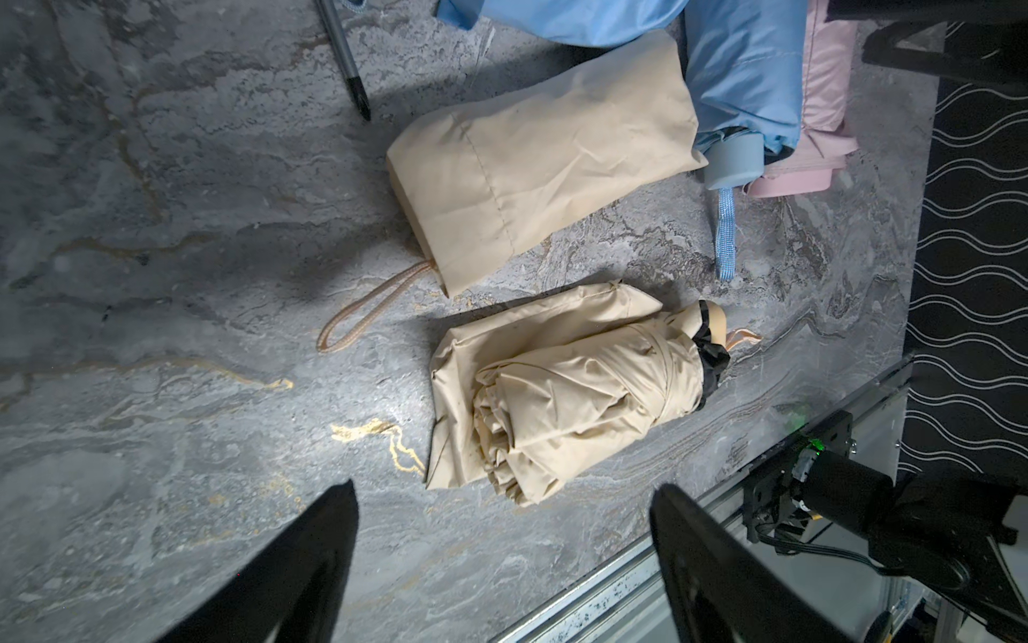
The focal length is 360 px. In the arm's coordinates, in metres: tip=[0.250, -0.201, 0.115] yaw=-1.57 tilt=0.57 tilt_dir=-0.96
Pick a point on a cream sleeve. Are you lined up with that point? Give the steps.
Cream sleeve: pixel (544, 151)
Going straight down, the gripper lands at: (411, 378)
Offset right in the image ≈ 0.051 m
Offset up in the image ≈ 0.101 m
Image right, in the arm's axes = (cos(yaw), sin(yaw)) = (cos(-1.57), sin(-1.57)) = (0.001, -1.000)
Image up, in the arm's axes = (-sin(yaw), cos(yaw)) = (1.000, 0.001)
Move = offset right × image right + offset up × image up = 0.051 × (0.001, -1.000) + 0.101 × (1.000, 0.001) = (0.101, -0.051) m
Target = tip + move = (0.250, -0.201) + (0.101, -0.051) = (0.351, -0.252) m
Length of the move = √(0.101² + (-0.051)²) = 0.113 m
Lined up (within 0.02 m)? 0.113 ≥ 0.02, so no
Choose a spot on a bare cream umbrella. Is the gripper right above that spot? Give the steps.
Bare cream umbrella: pixel (568, 389)
Going straight down, the gripper lands at: (411, 378)
Offset right in the image ≈ 0.064 m
Offset up in the image ≈ -0.001 m
Image right, in the arm's axes = (cos(yaw), sin(yaw)) = (cos(-1.57), sin(-1.57)) = (0.001, -1.000)
Image up, in the arm's axes = (-sin(yaw), cos(yaw)) = (1.000, 0.001)
Move = offset right × image right + offset up × image up = 0.064 × (0.001, -1.000) + (-0.001) × (1.000, 0.001) = (-0.001, -0.064) m
Target = tip + move = (0.250, -0.201) + (-0.001, -0.064) = (0.249, -0.265) m
Length of the move = √((-0.001)² + (-0.064)²) = 0.064 m
Lined up (within 0.02 m)? 0.064 ≥ 0.02, so no
